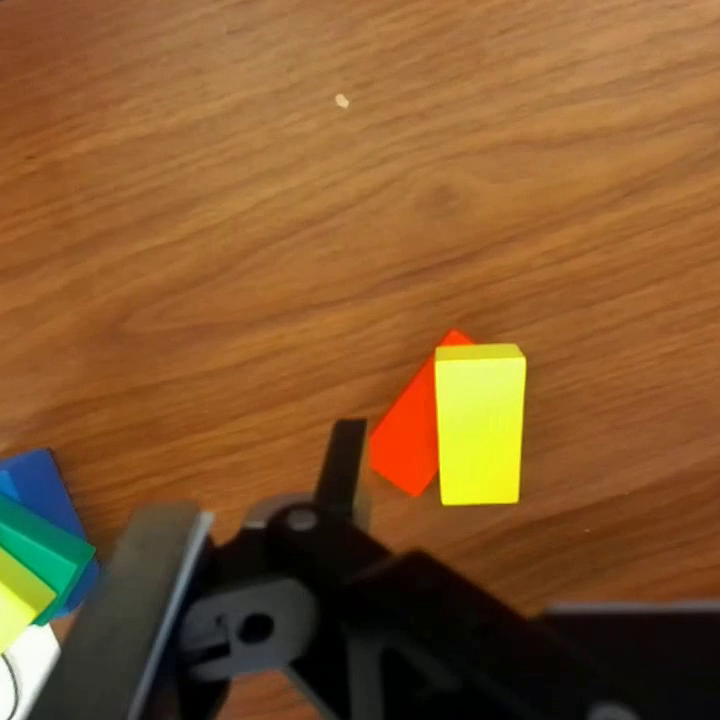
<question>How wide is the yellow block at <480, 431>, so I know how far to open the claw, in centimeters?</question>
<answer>2.9 centimeters.</answer>
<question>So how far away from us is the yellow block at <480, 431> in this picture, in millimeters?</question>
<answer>252 millimeters.</answer>
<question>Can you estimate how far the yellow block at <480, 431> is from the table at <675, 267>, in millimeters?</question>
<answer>101 millimeters.</answer>
